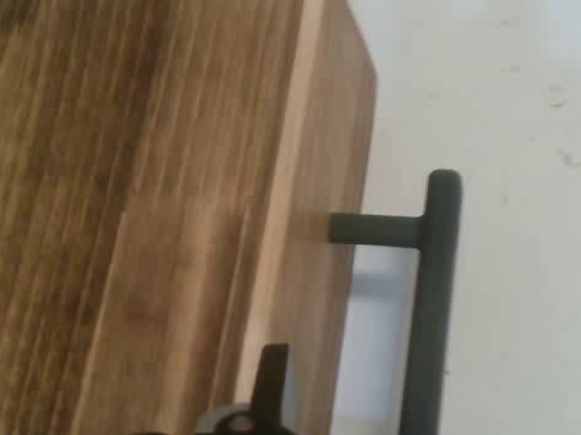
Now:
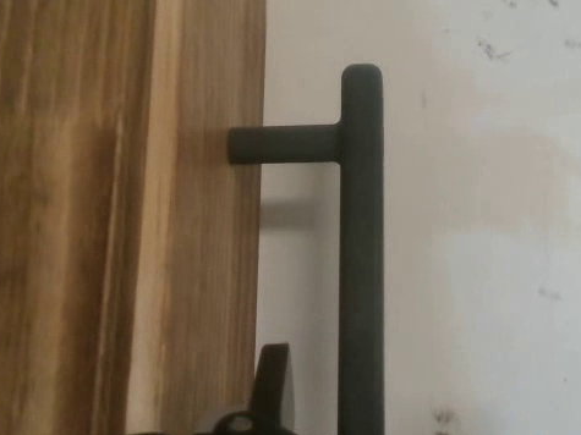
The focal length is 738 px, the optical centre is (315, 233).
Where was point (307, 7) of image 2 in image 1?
[410, 109]
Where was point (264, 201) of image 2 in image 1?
[355, 275]
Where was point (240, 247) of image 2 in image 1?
[331, 310]
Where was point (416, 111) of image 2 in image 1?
[496, 206]
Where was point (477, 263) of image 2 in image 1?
[539, 346]
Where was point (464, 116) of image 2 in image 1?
[539, 214]
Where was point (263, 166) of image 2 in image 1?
[357, 246]
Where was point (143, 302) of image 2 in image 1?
[250, 350]
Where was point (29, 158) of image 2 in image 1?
[179, 231]
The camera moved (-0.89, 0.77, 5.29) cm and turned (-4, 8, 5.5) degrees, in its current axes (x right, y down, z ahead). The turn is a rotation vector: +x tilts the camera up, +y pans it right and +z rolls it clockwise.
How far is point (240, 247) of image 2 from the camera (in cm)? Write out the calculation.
In image 1: (331, 310)
Lens distortion: small
With the camera's turn undone = (331, 310) rotated by (4, -8, -5.5) degrees = (233, 262)
Parallax in y = 262 - 247 = 15 px
Pixels from centre = 262 - 233 = 29 px
Depth = (focal length * move down - pixels from centre * move ahead) / parallax = (738 * 0.77 - 29 * 5.29) / 15 = (568.26 - 153.41) / 15 = 414.85 / 15 = 27.7 cm
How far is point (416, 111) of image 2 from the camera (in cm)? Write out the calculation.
In image 1: (496, 206)
Lens distortion: small
With the camera's turn undone = (496, 206) rotated by (4, -8, -5.5) degrees = (385, 143)
Parallax in y = 143 - 111 = 32 px
Pixels from centre = 143 - 233 = -90 px
Depth = (focal length * move down - pixels from centre * move ahead) / parallax = (738 * 0.77 - (-90) * 5.29) / 32 = (568.26 - (-476.1)) / 32 = 1044.36 / 32 = 32.6 cm
